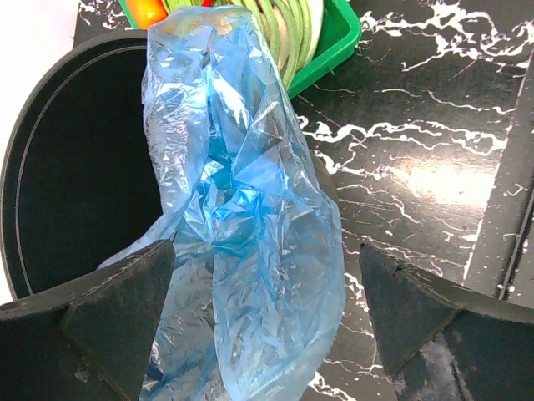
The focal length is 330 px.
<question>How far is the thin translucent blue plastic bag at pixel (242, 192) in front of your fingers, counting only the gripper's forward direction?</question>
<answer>Approximately 3.1 centimeters</answer>
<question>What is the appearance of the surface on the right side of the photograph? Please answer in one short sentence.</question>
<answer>It is a glossy, dark surface with white, marble-like veining.</answer>
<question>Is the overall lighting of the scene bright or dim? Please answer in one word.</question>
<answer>Bright</answer>
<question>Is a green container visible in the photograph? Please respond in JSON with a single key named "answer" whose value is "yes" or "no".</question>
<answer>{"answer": "yes"}</answer>
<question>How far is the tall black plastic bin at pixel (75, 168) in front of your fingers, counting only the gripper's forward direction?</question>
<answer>Approximately 12.3 centimeters</answer>
